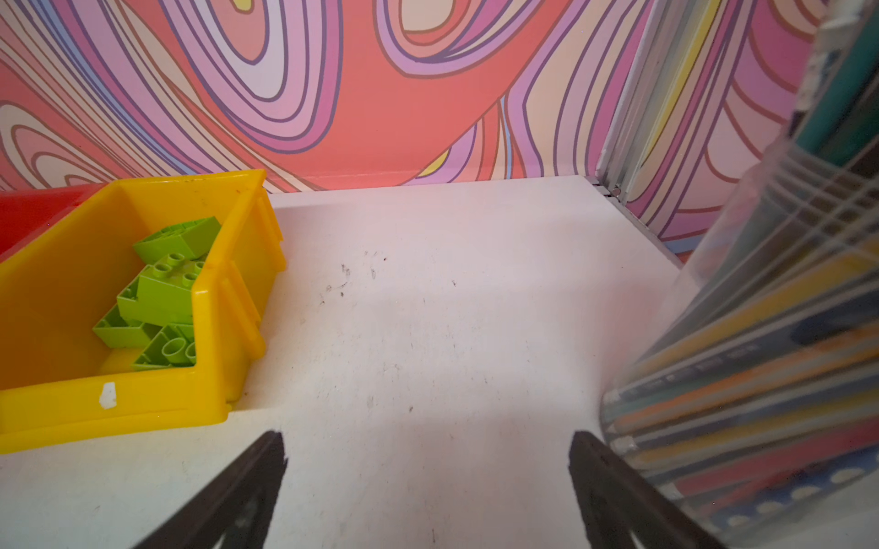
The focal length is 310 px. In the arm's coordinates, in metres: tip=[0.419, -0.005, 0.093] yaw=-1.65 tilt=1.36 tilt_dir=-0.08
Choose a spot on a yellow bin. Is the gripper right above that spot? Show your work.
Yellow bin: at (74, 393)
Spot straight below the gripper: (427, 533)
Offset right in the image ≈ -0.179 m
Offset up in the image ≈ 0.042 m
Image right, in the arm's axes = (cos(yaw), sin(yaw)) = (cos(-1.65), sin(-1.65)) = (-0.079, -0.997)
Image up, in the arm's axes = (-sin(yaw), cos(yaw)) = (0.997, -0.079)
Move = offset right × image right + offset up × image up = -0.179 × (-0.079, -0.997) + 0.042 × (0.997, -0.079) = (0.056, 0.175) m
Goal = tip + move = (0.419, -0.005) + (0.056, 0.175) = (0.475, 0.170) m
Distance to move = √(0.056² + 0.175²) = 0.184 m
Lined up (within 0.02 m)? 0.184 ≥ 0.02, so no
